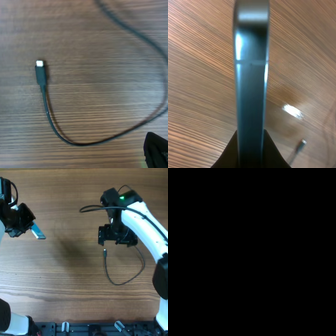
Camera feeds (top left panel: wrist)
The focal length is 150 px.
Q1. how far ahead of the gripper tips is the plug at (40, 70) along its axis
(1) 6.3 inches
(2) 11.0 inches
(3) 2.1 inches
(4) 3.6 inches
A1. (4) 3.6 inches

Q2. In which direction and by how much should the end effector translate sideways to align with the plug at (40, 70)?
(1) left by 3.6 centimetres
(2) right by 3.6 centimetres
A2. (1) left by 3.6 centimetres

